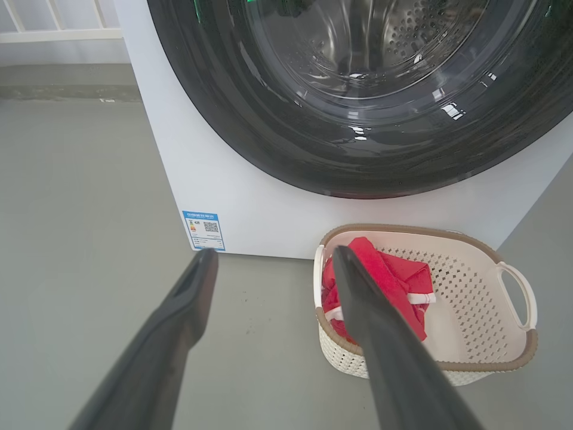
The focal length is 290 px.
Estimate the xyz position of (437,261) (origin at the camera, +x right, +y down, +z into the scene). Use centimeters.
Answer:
(26.5, 8.2, 52.2)

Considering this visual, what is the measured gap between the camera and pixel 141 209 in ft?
2.273

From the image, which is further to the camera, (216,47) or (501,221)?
(501,221)

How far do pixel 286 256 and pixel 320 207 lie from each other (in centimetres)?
15.3

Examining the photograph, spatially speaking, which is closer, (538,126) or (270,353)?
(538,126)

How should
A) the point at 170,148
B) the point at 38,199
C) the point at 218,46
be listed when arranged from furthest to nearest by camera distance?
the point at 38,199 > the point at 170,148 > the point at 218,46

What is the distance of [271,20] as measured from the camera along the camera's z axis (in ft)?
1.102

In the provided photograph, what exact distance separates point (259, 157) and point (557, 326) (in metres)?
0.606

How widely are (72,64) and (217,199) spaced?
1053 mm

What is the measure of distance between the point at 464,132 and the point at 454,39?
0.352ft

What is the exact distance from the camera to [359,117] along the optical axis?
391 millimetres

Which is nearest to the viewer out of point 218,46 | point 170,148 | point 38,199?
point 218,46

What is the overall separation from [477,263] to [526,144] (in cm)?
21.4

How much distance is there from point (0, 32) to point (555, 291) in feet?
5.882

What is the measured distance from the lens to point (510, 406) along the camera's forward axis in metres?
0.433

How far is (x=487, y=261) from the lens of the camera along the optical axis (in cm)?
46.9

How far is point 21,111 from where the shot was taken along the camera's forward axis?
983 mm

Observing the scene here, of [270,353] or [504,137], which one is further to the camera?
[270,353]

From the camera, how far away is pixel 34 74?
40.82 inches

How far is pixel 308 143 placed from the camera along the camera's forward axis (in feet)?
1.285

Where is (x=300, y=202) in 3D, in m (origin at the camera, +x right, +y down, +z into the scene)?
(0.024, -0.021, 0.498)

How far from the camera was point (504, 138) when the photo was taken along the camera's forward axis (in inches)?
13.47

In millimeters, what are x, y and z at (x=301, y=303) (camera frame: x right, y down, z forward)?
(27, 162, 539)
